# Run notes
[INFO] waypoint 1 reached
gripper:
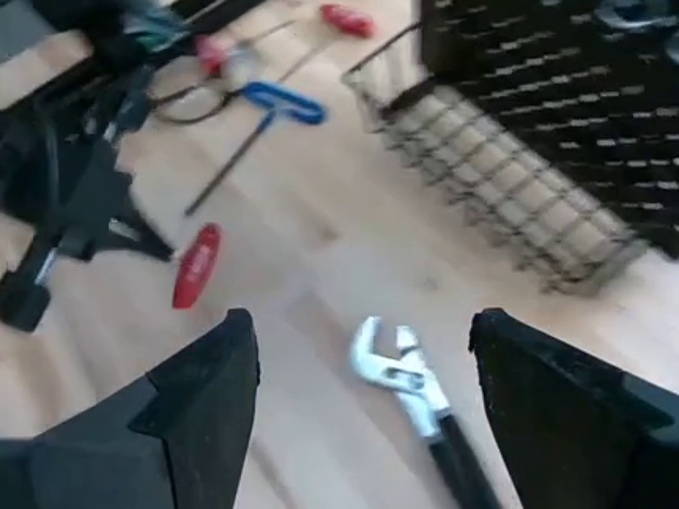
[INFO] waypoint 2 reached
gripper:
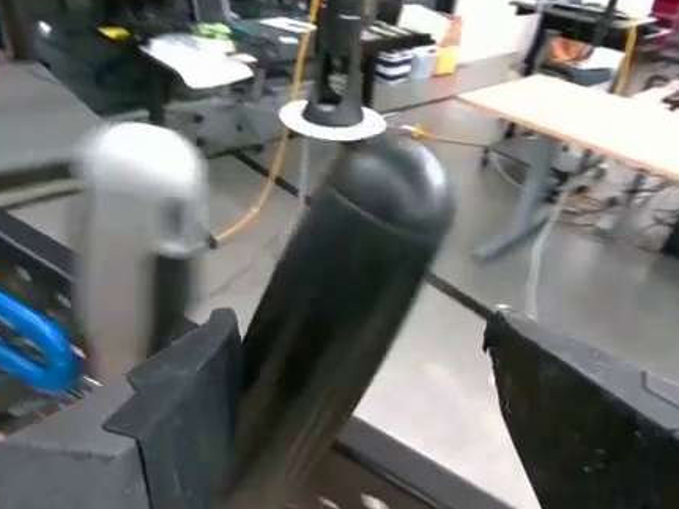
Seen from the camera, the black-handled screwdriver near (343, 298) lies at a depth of 8.5 cm.
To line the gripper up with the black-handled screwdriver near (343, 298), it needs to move 0.7 cm to the left.
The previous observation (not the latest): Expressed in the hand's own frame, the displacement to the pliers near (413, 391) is 6.0 cm to the right, 18.2 cm down and 22.1 cm forward.
